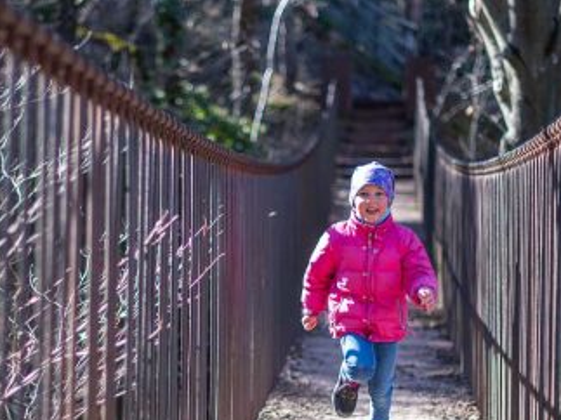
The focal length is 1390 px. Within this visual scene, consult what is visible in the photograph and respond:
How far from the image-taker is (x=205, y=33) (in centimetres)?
2651

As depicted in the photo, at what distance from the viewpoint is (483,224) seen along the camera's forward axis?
28.5 feet

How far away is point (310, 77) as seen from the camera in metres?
32.7

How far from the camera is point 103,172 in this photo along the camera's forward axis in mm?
3886

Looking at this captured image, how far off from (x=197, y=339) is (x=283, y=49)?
22.3 metres

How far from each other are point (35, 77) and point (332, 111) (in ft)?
60.9

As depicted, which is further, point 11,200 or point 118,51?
point 118,51

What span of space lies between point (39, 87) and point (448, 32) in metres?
26.3

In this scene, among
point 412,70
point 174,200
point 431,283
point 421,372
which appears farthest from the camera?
point 412,70

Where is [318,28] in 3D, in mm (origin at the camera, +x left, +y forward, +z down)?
(-859, 31993, -4125)

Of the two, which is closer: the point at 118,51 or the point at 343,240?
the point at 343,240

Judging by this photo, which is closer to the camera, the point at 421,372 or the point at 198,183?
the point at 198,183

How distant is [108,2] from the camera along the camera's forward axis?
21190 millimetres

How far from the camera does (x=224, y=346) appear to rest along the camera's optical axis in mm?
6575

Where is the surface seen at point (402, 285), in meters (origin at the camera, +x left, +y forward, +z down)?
(-0.62, 7.20, 0.39)

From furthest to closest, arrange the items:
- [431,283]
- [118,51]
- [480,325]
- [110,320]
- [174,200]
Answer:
[118,51], [480,325], [431,283], [174,200], [110,320]

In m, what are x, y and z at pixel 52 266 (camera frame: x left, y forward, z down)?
(0.55, 3.34, 0.14)

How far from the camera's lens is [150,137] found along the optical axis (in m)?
4.67

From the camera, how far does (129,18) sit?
22.9m

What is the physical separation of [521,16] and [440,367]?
2.98 m

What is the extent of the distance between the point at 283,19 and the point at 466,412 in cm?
1839

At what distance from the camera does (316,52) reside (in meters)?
32.8

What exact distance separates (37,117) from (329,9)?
28655 millimetres
